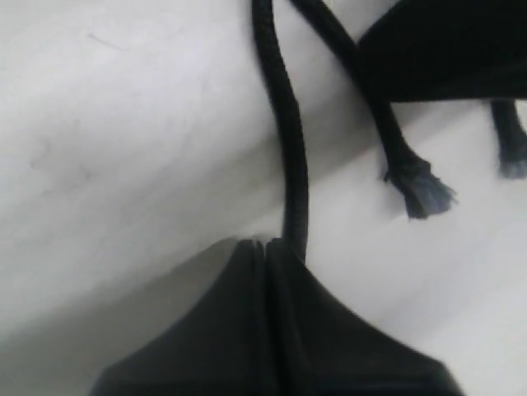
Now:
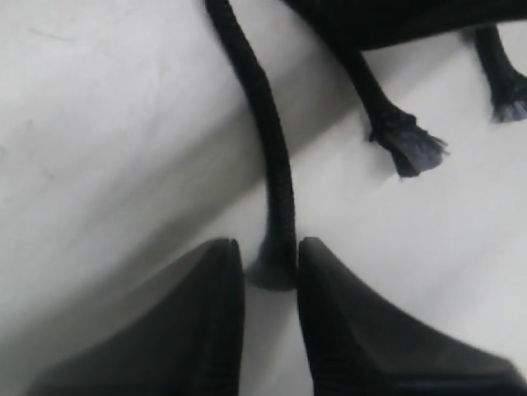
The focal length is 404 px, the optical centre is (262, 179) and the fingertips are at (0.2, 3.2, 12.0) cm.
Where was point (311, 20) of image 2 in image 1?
[347, 62]
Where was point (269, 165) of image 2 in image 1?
[289, 190]
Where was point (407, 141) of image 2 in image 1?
[419, 185]
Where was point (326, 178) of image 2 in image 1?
[340, 210]
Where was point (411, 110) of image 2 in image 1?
[427, 157]
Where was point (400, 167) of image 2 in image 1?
[410, 208]
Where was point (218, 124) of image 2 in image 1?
[247, 147]
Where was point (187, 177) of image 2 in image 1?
[212, 193]
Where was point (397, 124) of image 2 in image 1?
[412, 169]
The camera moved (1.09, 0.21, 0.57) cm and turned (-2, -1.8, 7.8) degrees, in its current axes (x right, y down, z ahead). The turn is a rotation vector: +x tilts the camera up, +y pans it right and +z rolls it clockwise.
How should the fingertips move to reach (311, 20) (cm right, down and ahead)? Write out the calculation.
Same point in image 1: (347, 62)
Lens distortion: small
With the camera's turn undone = (347, 62) rotated by (2, 1.8, -7.8) degrees = (343, 34)
Disparity in x = 343 - 311 = 32 px
Pixels from centre = 343 - 262 = 81 px
Depth = (focal length · move right - pixels from centre · move ahead) / disparity = (404 · 1.09 - 81 · 0.57) / 32 = (440.36 - 46.17) / 32 = 394.19 / 32 = 12.3 cm
Right of the camera = (x - centre x) · depth / focal length = (311 - 262) · 12.3 / 404 = 1.5 cm
Down from the camera = (y - centre y) · depth / focal length = (20 - 179) · 12.3 / 404 = -4.8 cm
From the fingertips = (right, down, depth) - fingertips = (1.5, -4.8, 12.3) - (0.2, 3.2, 12.0) = (1.3, -8.0, 0.3) cm
Between the fingers? no
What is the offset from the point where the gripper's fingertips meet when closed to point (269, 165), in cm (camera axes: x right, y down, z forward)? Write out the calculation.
Same point in image 1: (289, 190)
Lens distortion: small
With the camera's turn undone = (289, 190) rotated by (2, 1.8, -7.8) degrees = (302, 171)
Disparity in x = 302 - 269 = 33 px
Pixels from centre = 302 - 262 = 40 px
Depth = (focal length · move right - pixels from centre · move ahead) / disparity = (404 · 1.09 - 40 · 0.57) / 33 = (440.36 - 22.8) / 33 = 417.56 / 33 = 12.7 cm
Right of the camera = (x - centre x) · depth / focal length = (269 - 262) · 12.7 / 404 = 0.2 cm
Down from the camera = (y - centre y) · depth / focal length = (165 - 179) · 12.7 / 404 = -0.4 cm
From the fingertips = (right, down, depth) - fingertips = (0.2, -0.4, 12.7) - (0.2, 3.2, 12.0) = (0.0, -3.6, 0.7) cm
Between the fingers? no
